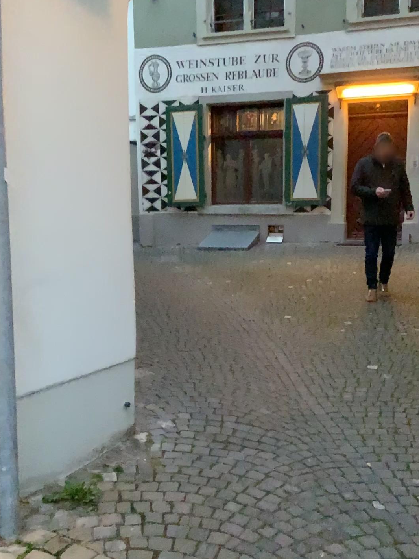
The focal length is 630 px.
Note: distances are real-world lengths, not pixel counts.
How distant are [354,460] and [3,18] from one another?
2377 millimetres

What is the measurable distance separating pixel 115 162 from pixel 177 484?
4.68 ft

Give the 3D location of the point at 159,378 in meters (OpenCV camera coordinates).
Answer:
(-0.32, 0.63, 3.97)

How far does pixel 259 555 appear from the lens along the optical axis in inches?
84.0

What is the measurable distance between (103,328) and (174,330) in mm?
2147

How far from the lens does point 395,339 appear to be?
4.89 metres

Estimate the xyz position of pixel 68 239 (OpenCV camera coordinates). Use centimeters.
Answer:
(-59, -17, 262)

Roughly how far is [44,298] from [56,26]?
1067mm

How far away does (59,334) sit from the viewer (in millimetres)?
2604

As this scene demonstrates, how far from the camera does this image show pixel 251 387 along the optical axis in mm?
3907

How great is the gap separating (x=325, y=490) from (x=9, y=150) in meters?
1.86

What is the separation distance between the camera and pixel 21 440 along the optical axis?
8.01 ft

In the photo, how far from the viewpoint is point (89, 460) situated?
276cm

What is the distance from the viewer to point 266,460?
2.91 metres

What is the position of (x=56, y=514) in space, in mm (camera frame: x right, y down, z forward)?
(-563, 864, 2306)

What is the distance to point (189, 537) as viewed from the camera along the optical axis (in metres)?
2.21

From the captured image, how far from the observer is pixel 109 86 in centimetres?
279
